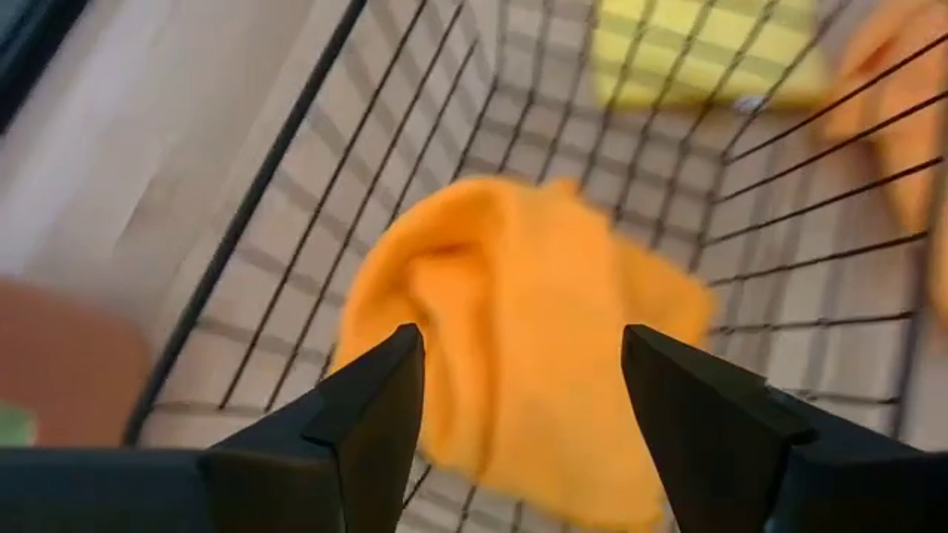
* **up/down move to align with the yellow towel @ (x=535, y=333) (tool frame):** Down 44mm.
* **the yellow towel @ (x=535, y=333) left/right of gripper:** Right.
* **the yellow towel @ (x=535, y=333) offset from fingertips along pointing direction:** 97mm.
